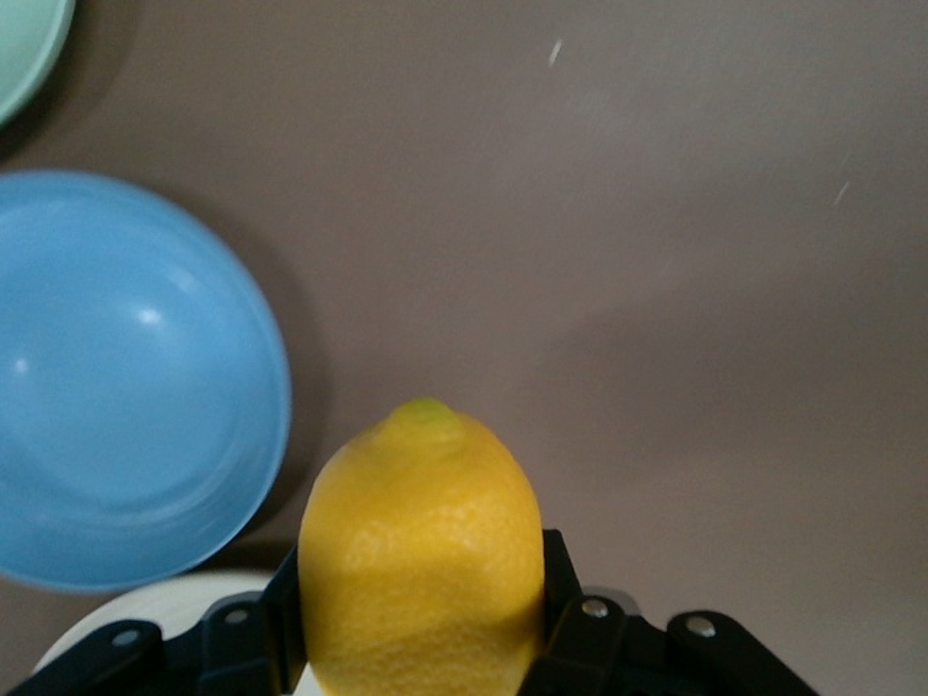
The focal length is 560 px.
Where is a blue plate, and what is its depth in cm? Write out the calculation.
Pixel: (147, 377)
Edges: (144, 582), (145, 192)
Apparent size = sqrt((145 - 144)**2 + (582 - 192)**2) = 390 px
Physical size ~ 18.4 cm
Distance = focal length * physical size / apparent size = 560 * 18.4 / 390 = 26.4 cm
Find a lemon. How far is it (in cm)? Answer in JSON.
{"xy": [421, 554], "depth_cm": 11.1}
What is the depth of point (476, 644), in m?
0.112
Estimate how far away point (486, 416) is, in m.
0.289
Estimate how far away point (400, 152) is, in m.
0.265
